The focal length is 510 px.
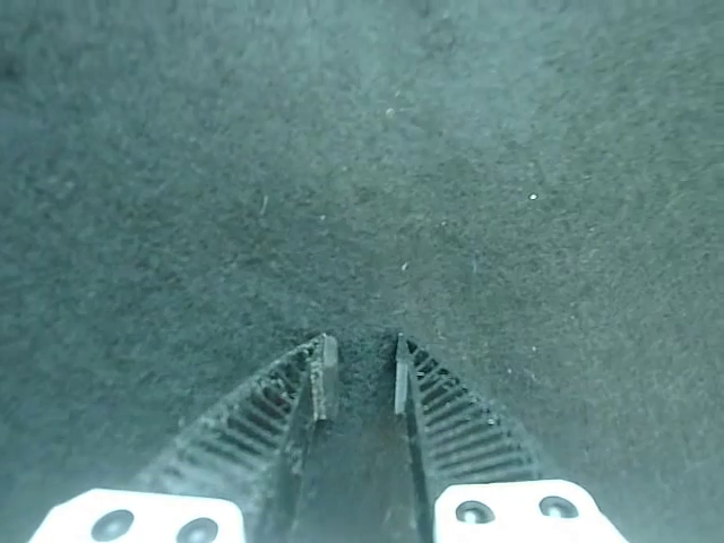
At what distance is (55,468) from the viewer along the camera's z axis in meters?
0.12

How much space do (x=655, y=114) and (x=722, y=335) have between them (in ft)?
0.18

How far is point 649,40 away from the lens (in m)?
0.13

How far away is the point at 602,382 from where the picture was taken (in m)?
0.12

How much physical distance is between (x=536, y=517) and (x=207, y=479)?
0.165 ft

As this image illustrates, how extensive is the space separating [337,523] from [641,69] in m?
0.13

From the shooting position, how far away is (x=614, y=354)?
125mm

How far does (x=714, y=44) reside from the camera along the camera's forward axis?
128mm

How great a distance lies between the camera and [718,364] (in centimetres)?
12.2

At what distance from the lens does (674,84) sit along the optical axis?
0.426ft

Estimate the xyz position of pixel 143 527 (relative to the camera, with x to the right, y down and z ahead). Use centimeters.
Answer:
(-2.9, 3.6, 7.0)

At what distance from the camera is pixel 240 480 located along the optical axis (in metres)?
0.08

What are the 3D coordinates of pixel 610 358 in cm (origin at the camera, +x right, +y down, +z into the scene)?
(6.2, 2.3, 12.5)

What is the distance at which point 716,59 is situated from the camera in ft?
0.42

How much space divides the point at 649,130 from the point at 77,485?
161 millimetres

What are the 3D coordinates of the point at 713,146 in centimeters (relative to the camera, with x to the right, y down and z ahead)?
(8.9, -2.9, 12.8)

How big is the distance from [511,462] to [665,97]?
0.10 meters
